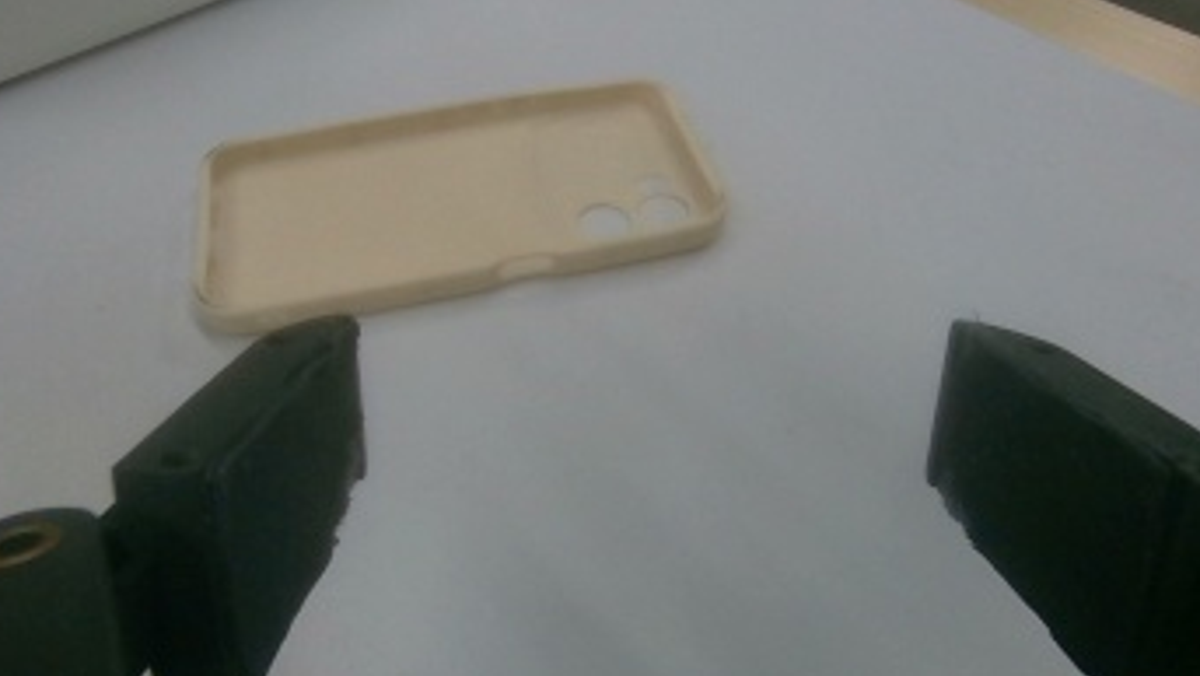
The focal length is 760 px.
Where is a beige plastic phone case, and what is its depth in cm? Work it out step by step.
Pixel: (390, 211)
Edges: (202, 244), (703, 160)
Apparent span = sqrt((703 - 202)^2 + (244 - 160)^2) = 508 px
True span: about 17.0 cm
Depth = focal length * true span / apparent span = 760 * 17.0 / 508 = 25.4 cm
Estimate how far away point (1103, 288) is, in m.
0.237
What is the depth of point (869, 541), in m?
0.188
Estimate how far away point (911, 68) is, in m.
0.310
